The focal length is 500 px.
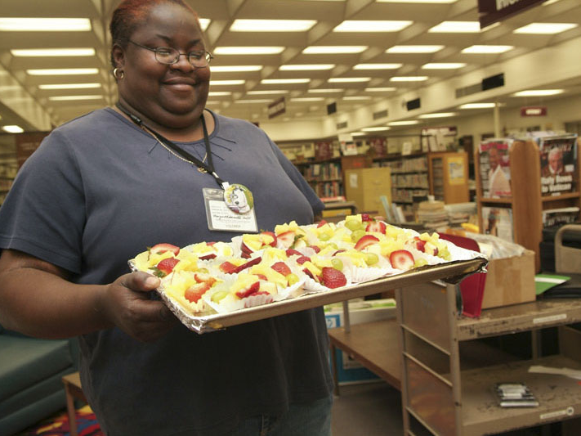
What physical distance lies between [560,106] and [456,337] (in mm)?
13678

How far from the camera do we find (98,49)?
8106mm

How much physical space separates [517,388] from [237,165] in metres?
1.81

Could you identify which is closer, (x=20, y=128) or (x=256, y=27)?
(x=256, y=27)

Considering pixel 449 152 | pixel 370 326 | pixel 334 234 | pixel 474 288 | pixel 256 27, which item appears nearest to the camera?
pixel 334 234

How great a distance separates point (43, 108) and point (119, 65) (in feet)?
45.7

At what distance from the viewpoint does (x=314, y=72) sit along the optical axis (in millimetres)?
11447

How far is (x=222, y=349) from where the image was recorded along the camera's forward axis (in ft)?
3.44

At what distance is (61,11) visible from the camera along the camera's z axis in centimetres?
613

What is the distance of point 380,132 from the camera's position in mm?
20684

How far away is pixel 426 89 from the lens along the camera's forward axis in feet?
47.7

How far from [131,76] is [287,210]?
0.48 m

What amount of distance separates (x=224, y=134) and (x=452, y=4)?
7.10 metres

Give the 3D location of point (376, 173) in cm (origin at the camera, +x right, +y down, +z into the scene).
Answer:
(141, -74, 819)

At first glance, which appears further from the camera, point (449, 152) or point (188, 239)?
point (449, 152)

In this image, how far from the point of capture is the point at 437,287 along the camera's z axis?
2.15 meters

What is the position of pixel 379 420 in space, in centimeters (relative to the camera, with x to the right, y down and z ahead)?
(59, 135, 334)

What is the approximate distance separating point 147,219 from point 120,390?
35 centimetres

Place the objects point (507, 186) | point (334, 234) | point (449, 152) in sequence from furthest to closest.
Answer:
point (449, 152)
point (507, 186)
point (334, 234)

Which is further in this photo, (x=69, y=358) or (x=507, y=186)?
(x=69, y=358)

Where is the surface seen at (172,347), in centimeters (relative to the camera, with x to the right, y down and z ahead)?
(-24, 26, 102)

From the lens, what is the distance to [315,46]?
9026mm

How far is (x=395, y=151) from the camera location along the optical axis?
12.6 metres
